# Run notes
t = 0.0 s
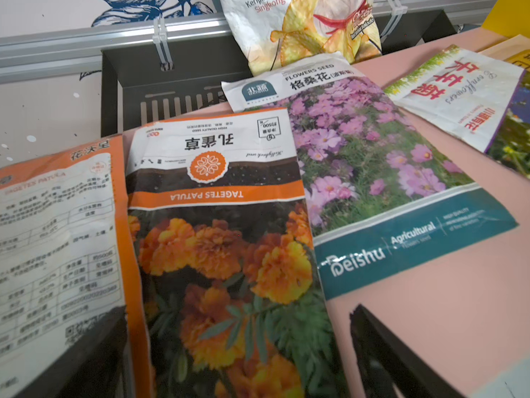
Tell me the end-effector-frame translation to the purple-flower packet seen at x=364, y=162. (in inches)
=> Right by 2.9 in, up by 1.2 in, forward by 2.7 in
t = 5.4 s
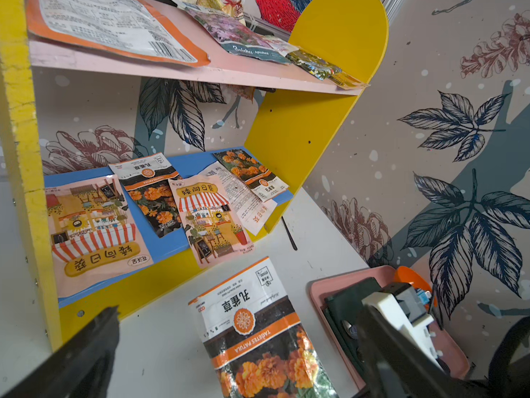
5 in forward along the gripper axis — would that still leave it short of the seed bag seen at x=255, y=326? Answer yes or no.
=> No
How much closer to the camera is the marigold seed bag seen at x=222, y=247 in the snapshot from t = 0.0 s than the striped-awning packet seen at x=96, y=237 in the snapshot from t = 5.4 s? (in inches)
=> 8.3 in
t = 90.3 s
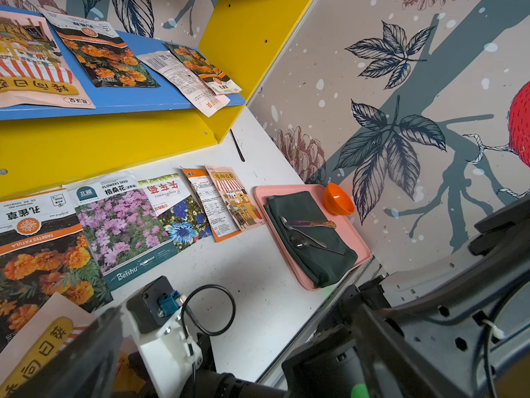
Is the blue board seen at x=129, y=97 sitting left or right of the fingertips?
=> Left
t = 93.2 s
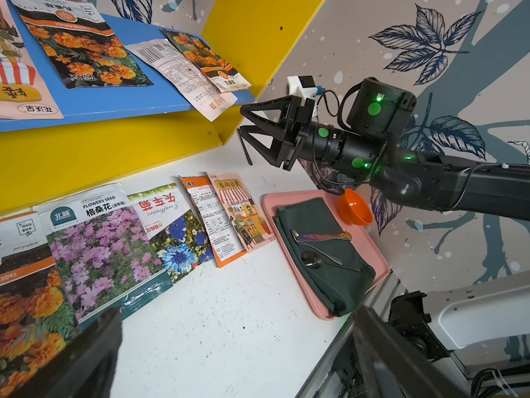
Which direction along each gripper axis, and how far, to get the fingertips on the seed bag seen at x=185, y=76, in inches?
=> Left by 3.5 in, up by 1.9 in, forward by 14.4 in
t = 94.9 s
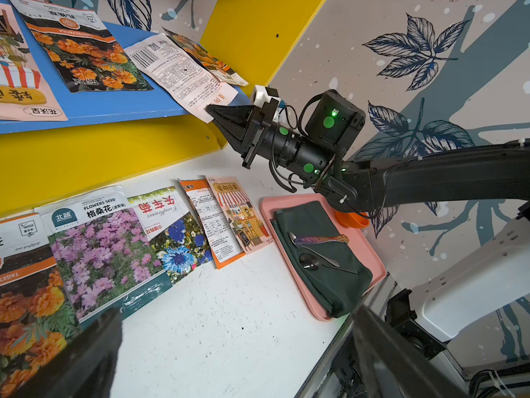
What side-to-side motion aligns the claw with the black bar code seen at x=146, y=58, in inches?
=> Left by 5.9 in
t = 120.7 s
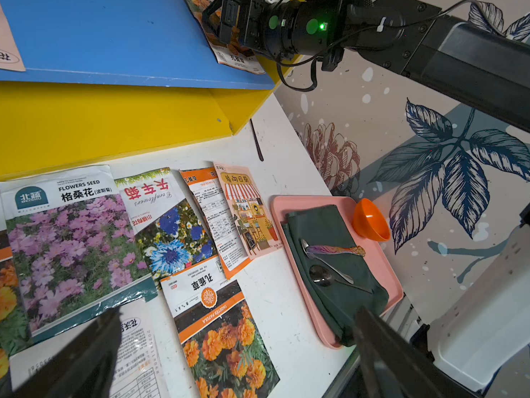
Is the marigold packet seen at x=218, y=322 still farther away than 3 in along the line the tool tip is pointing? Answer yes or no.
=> Yes
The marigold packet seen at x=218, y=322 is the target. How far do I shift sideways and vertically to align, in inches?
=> Left by 1.0 in, down by 8.3 in
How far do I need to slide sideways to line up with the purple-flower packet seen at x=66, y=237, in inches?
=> Left by 7.3 in
